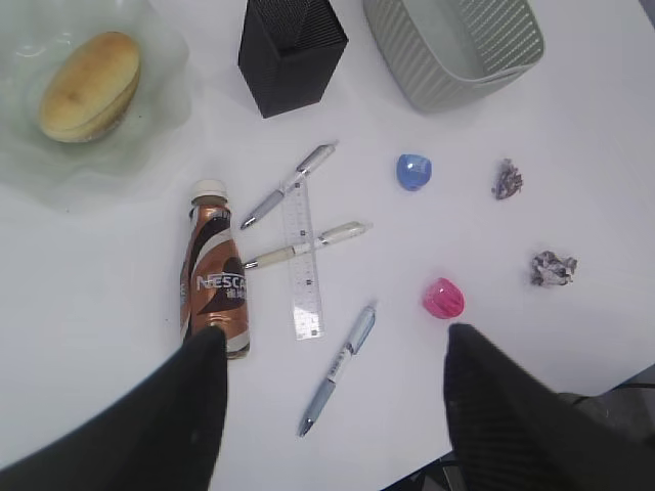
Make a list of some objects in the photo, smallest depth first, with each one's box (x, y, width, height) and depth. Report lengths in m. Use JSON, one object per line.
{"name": "brown Nescafe bottle", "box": [180, 180, 70, 179], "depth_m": 0.422}
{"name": "bread roll", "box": [39, 32, 101, 110], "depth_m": 0.435}
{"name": "black mesh pen holder", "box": [238, 0, 110, 118], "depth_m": 0.453}
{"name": "clear glass bowl", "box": [0, 0, 191, 200], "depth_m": 0.484}
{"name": "clear plastic ruler", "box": [282, 178, 42, 163], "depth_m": 0.493}
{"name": "pen", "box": [299, 304, 77, 133], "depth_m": 0.500}
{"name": "pen", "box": [244, 221, 129, 48], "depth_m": 0.525}
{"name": "pen", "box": [241, 142, 97, 88], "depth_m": 0.534}
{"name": "gray plastic basket", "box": [363, 0, 181, 113], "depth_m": 0.637}

